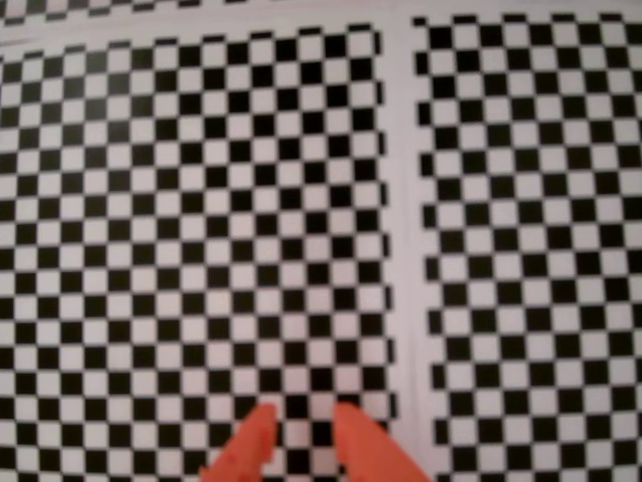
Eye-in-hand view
Operator: Camera distance of pixel (116, 278) in inches? Number only.
Robot: 4.0
Operator: Camera distance of pixel (62, 40) in inches? Number only.
Robot: 4.0
Operator: Camera distance of pixel (39, 465) in inches? Number only.
Robot: 3.9
Operator: Camera distance of pixel (191, 433) in inches? Number only.
Robot: 3.9
Operator: Camera distance of pixel (44, 180) in inches? Number only.
Robot: 4.0
